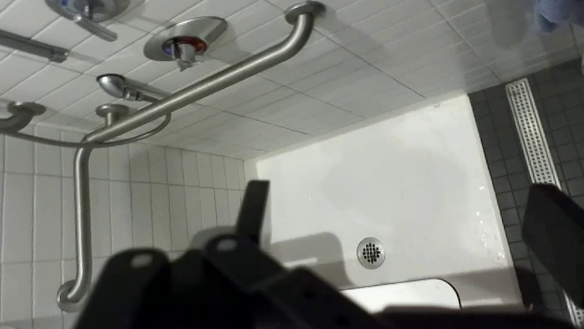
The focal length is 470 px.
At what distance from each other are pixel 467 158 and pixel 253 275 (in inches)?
67.01

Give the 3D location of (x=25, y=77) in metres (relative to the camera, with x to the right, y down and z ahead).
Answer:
(-0.594, -0.195, 1.061)

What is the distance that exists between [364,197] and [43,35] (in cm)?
131.4

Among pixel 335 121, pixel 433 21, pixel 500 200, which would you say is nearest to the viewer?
pixel 433 21

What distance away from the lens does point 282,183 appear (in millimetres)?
2140

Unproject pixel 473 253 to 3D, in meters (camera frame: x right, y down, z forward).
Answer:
(0.639, 0.313, 1.623)

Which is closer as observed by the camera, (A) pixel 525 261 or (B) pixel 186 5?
(B) pixel 186 5

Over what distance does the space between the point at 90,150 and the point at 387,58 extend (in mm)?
896

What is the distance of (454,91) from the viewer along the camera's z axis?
1.65 metres

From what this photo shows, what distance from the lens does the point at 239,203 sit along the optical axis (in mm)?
2038

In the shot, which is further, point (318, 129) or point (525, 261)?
point (318, 129)

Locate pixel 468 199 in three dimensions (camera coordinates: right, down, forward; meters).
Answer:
(0.635, 0.126, 1.654)

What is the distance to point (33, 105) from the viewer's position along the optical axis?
3.993 ft

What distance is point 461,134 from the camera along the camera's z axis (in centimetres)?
169.8

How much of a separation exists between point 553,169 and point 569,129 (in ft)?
0.46

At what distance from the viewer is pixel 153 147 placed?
1.71 metres

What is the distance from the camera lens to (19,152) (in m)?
1.29

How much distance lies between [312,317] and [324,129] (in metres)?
1.80

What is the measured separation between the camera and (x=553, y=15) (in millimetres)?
738

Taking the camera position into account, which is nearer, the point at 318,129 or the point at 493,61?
the point at 493,61

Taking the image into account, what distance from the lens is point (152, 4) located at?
0.85m

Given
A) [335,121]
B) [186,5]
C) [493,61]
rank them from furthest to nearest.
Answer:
1. [335,121]
2. [493,61]
3. [186,5]

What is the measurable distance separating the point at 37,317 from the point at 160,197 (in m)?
0.56
